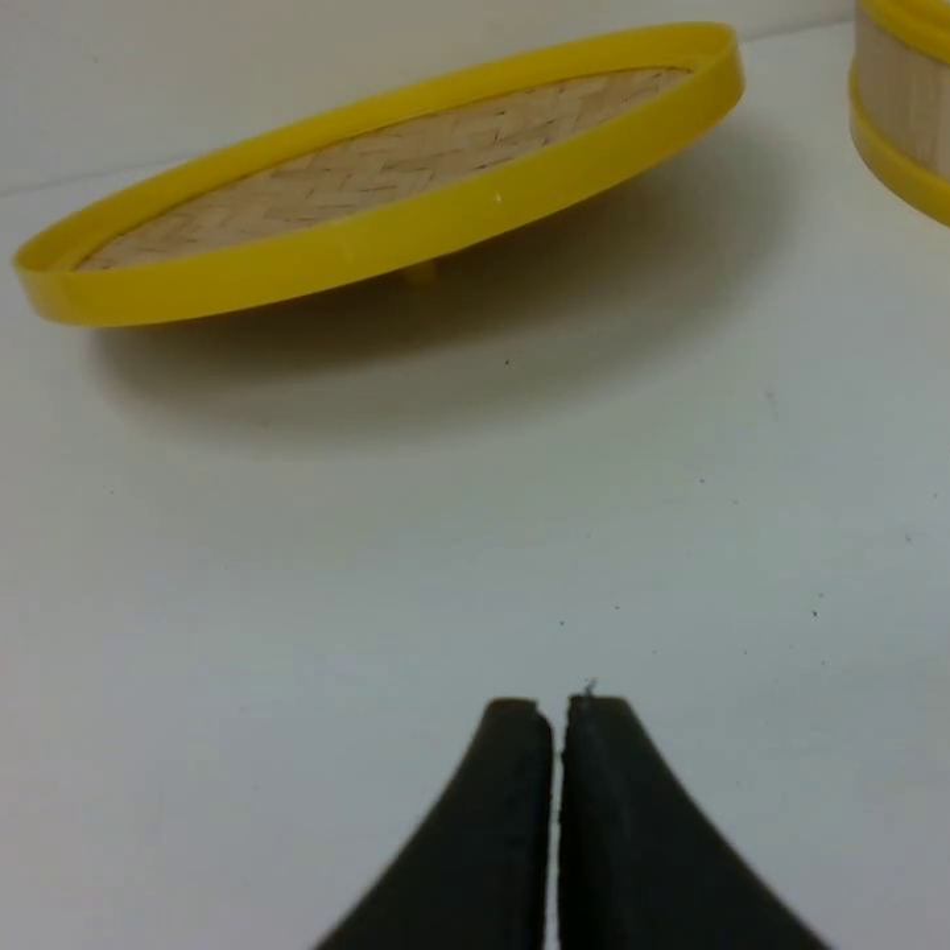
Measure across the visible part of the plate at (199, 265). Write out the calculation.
Actual size ~ 22.3 cm
Edges: (30, 303), (740, 66)
Size in the image = sqrt((740 - 30)**2 + (303 - 66)**2) = 749 px
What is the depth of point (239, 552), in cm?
34.8
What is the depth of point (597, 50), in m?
0.483
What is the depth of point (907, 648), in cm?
28.5
